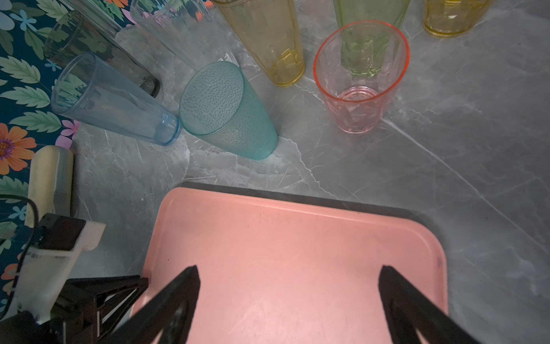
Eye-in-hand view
### In this picture, how far from the camera is the spot at (206,307)? In inches, please.
10.2

### What's the camera depth reading for the spot at (78,94)? In inches, please.
10.7

### The spot at (517,142) is how far from the spot at (78,94)? In inches, please.
21.3

